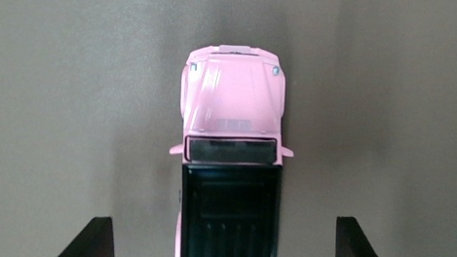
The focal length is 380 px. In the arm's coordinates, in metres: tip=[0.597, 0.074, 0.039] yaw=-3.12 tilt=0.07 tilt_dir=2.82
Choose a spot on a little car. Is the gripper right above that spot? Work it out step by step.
Little car: pixel (232, 102)
Spot straight below the gripper: (225, 224)
Offset right in the image ≈ 0.004 m
Offset up in the image ≈ 0.052 m
Image right, in the arm's axes = (cos(yaw), sin(yaw)) = (cos(-3.12), sin(-3.12)) = (-1.000, -0.022)
Image up, in the arm's axes = (-sin(yaw), cos(yaw)) = (0.022, -1.000)
Move = offset right * image right + offset up * image up = 0.004 * (-1.000, -0.022) + 0.052 * (0.022, -1.000) = (-0.003, -0.052) m
Goal = tip + move = (0.597, 0.074) + (-0.003, -0.052) = (0.594, 0.022) m
Length of the move = sqrt((-0.003)^2 + (-0.052)^2) = 0.052 m
Lined up (within 0.02 m)? 0.052 >= 0.02, so no
